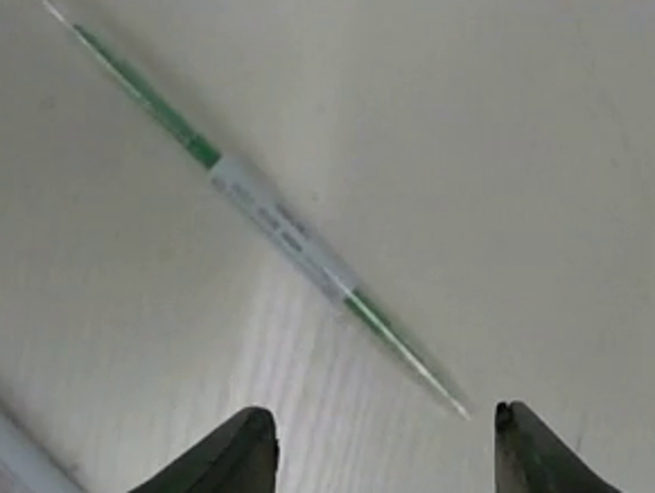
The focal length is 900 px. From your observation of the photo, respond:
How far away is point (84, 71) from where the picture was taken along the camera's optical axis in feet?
0.734

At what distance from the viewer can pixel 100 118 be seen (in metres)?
0.225

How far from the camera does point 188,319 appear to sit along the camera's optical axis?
0.234m

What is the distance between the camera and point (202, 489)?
10.4 centimetres

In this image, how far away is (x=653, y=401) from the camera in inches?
10.86

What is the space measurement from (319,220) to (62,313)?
0.069 metres

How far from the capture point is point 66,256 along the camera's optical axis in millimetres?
225

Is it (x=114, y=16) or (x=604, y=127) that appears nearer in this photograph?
(x=114, y=16)

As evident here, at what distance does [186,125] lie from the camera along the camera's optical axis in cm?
23.0

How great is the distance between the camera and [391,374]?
0.250 metres

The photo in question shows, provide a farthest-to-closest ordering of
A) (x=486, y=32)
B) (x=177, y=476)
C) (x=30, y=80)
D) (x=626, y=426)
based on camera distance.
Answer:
(x=626, y=426) > (x=486, y=32) > (x=30, y=80) > (x=177, y=476)

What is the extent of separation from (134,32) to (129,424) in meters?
0.097

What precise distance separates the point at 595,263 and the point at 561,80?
0.182 ft

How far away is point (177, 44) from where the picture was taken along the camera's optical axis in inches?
9.02

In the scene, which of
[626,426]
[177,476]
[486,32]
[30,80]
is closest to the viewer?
[177,476]

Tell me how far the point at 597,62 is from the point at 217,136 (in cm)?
11.4

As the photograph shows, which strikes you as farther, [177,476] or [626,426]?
[626,426]

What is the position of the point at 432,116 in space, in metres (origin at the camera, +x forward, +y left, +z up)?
(0.249, -0.029, 0.036)

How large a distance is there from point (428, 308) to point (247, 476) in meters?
0.140

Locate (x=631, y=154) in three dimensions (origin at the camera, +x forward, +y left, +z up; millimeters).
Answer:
(268, -93, 28)

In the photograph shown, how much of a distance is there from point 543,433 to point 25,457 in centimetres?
14.7

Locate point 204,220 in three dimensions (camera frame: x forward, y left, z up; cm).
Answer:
(23.3, 3.1, 0.6)

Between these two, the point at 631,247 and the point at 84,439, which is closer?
the point at 84,439
